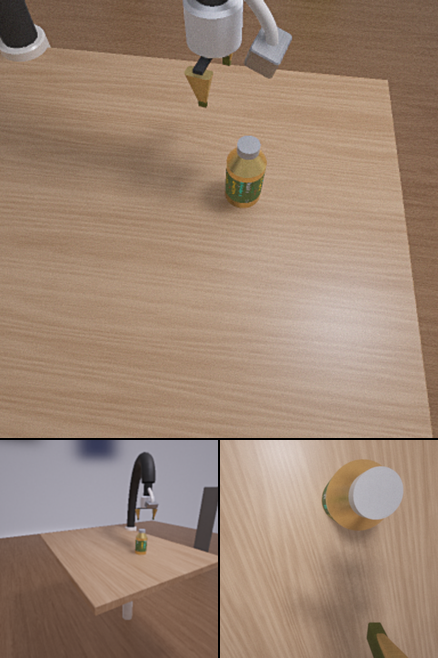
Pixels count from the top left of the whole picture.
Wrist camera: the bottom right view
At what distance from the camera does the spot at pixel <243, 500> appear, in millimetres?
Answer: 195 millimetres
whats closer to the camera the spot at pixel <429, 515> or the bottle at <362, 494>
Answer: the bottle at <362, 494>
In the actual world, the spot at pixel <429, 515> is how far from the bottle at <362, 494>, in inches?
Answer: 6.9 inches
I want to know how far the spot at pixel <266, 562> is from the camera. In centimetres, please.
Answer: 22.0 centimetres
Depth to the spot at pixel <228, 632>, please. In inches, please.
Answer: 9.6 inches
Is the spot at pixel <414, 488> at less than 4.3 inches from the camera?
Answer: no
